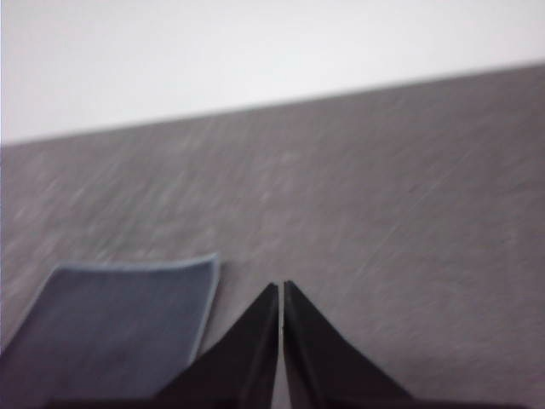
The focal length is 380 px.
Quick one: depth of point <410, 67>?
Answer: 25.4 in.
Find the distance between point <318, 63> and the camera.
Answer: 26.2 in.
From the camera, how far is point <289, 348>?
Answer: 4.0 in.
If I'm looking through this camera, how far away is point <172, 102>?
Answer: 30.0 in.
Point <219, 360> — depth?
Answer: 3.1 in.
